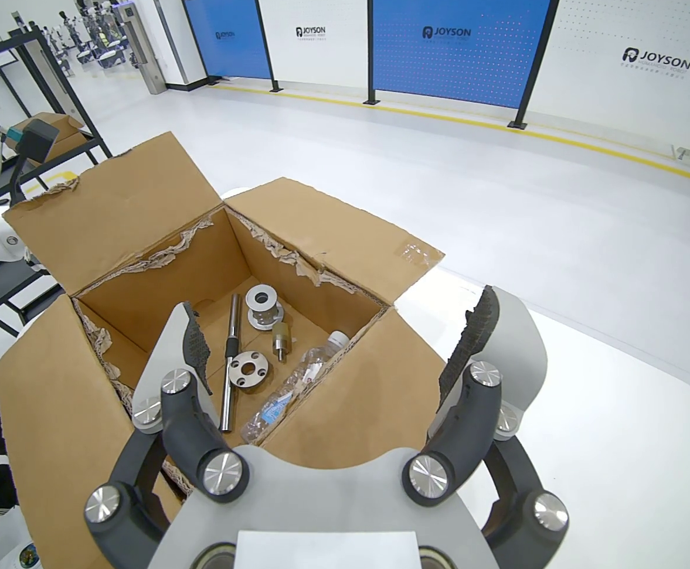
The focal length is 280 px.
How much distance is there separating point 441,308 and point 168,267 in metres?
0.418

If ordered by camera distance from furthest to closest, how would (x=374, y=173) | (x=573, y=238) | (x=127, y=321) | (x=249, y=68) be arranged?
(x=249, y=68) > (x=374, y=173) > (x=573, y=238) > (x=127, y=321)

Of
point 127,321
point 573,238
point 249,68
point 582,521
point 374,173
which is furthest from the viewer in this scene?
point 249,68

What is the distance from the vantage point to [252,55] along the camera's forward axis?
129.94 inches

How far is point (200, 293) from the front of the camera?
17.78 inches

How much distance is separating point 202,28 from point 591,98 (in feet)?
14.331

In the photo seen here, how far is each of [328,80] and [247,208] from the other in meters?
3.395

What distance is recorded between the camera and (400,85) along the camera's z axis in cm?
267.3

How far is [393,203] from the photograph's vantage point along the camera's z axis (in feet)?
5.611

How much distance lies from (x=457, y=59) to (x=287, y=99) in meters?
1.841

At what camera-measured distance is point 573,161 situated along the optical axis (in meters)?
1.913

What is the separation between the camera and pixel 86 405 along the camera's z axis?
0.797 feet

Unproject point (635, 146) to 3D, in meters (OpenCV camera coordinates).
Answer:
(2.228, -1.057, 1.989)

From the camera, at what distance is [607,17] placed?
5.243 feet

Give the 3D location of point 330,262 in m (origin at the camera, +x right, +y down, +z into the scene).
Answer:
(-0.021, -0.023, 0.325)

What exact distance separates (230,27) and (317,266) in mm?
4387

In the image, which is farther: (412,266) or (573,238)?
(573,238)

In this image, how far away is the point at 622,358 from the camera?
15.10 inches

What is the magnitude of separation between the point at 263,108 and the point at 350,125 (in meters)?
1.145

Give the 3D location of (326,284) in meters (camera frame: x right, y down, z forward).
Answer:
(-0.028, 0.002, 0.346)

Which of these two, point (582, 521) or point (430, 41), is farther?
point (430, 41)

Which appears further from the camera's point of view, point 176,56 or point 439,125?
point 176,56

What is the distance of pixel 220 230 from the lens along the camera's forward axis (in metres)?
0.428
